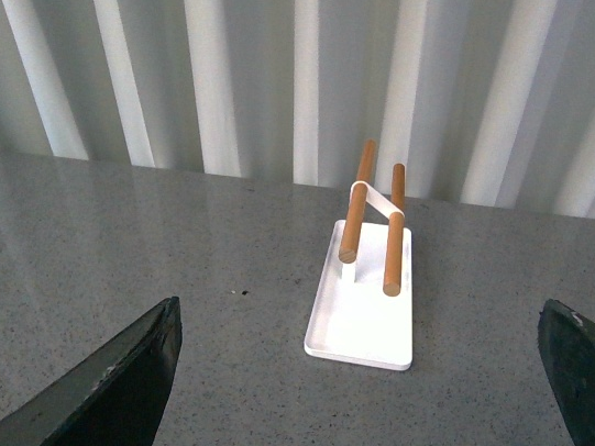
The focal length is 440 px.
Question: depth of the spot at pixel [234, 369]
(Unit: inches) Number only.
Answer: 16.3

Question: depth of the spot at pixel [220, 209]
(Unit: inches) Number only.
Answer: 26.4

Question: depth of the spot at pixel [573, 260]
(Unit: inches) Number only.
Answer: 22.5

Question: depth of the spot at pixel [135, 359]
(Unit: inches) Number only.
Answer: 3.1

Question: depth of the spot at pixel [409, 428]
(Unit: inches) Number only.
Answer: 14.2

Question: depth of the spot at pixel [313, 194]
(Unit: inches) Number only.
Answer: 28.3

